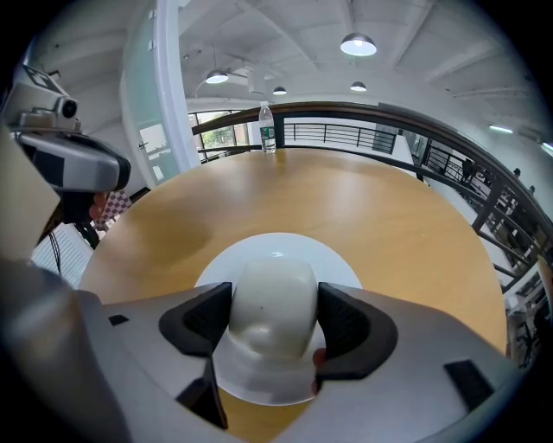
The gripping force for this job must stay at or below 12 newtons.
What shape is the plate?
Round, like a disc.

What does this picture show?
It shows a wide-angle view of a gripper holding a smooth white object above a white plate on a wooden table.

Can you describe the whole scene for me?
A gripper with black jaw tips holds a smooth white rounded object over a white plate on a light wooden table. A clear bottle stands at the far side of the table, and another gripper-like device is visible at the left. Behind are dark railings, a glass panel and a white ceiling with hanging lamps.

What is the depth value of the white rounded cup at pixel (275, 305), in centimetres? Number only.
6.6

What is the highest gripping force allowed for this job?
The highest gripping force allowed is 12 newtons.

